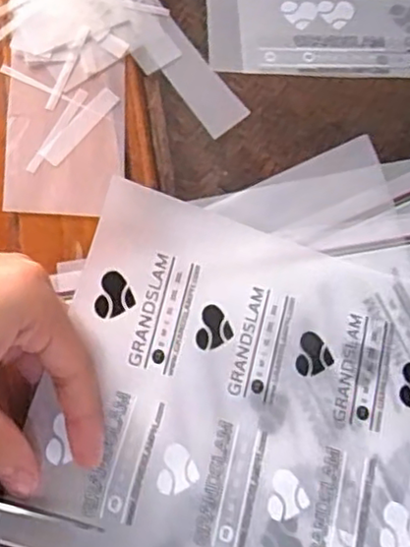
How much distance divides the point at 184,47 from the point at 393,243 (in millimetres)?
166

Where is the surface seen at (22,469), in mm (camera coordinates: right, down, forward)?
(-81, 84, 291)

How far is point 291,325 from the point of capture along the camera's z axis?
36.1 cm

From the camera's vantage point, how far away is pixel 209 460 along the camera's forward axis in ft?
1.118

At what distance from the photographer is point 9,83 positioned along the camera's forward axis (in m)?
0.359

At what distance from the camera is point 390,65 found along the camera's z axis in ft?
1.312

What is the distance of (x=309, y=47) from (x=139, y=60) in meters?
0.105

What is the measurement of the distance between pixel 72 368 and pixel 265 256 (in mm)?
126

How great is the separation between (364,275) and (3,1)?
26.5 cm

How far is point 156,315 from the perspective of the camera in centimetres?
33.0

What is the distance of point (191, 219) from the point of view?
34.1 cm

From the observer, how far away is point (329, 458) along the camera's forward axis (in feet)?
1.172

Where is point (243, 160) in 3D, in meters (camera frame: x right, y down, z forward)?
(0.023, -0.071, 0.407)

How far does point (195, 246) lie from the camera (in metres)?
0.341

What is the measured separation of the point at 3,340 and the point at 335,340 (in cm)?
18.0

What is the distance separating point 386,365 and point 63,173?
0.664ft

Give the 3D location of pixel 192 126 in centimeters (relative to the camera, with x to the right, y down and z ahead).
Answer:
(-0.8, -9.0, 39.0)

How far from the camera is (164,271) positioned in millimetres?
333
